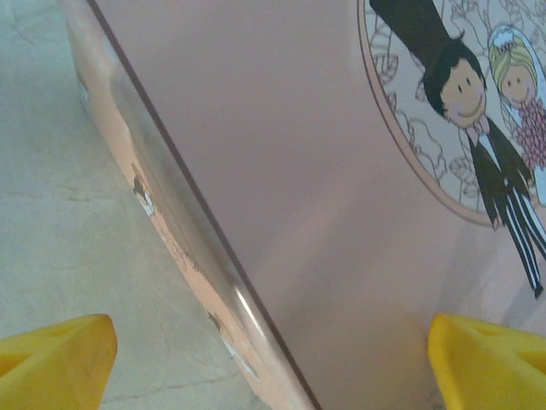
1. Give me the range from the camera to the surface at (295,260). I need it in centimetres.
The distance between the lens and the surface at (295,260) is 7.9 cm.
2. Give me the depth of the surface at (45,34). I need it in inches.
Looking through the camera, the surface at (45,34) is about 5.3 in away.
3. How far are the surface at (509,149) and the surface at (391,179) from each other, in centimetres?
Going straight from the surface at (509,149) to the surface at (391,179) covers 5.8 cm.
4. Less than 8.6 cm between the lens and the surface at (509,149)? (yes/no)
No
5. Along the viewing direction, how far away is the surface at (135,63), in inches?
The camera sees the surface at (135,63) at a depth of 2.6 in.
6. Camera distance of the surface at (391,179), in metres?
From where the picture was taken, the surface at (391,179) is about 0.093 m away.
